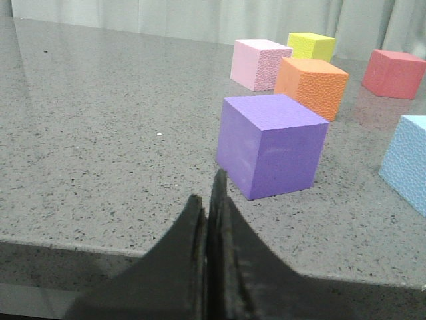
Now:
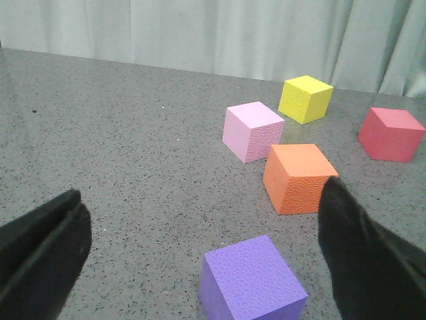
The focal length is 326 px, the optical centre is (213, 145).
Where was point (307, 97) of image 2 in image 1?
[312, 44]
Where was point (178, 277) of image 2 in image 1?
[194, 148]
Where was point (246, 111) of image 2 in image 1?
[254, 42]
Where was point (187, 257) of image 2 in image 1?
[202, 138]
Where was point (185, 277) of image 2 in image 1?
[201, 149]
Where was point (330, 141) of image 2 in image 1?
hidden
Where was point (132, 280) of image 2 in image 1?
[149, 147]
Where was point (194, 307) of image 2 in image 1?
[211, 166]
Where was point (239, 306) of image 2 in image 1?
[261, 122]
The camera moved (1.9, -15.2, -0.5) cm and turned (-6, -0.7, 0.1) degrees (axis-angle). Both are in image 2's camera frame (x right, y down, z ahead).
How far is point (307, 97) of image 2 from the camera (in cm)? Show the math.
Match in image 1: (312, 44)
Lens distortion: small
Without the rotation = (312, 44) rotated by (6, 0.7, -0.1) degrees = (320, 5)
Shift in y = 5 − 97 = -92 px
Pixels from centre = 5 − 145 = -140 px
Depth = (focal length × move down − pixels from centre × move ahead) / shift = (326 × (-15.2) − (-140) × (-0.5)) / (-92) = (-4955.2 − 70) / (-92) = -5025.2 / (-92) = 54.6 cm
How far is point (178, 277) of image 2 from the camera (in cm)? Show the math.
Match in image 1: (194, 148)
Lens distortion: small
Without the rotation = (194, 148) rotated by (6, 0.7, -0.1) degrees = (198, 114)
Shift in y = 114 − 277 = -163 px
Pixels from centre = 114 − 145 = -31 px
Depth = (focal length × move down − pixels from centre × move ahead) / shift = (326 × (-15.2) − (-31) × (-0.5)) / (-163) = (-4955.2 − 15.5) / (-163) = -4970.7 / (-163) = 30.5 cm
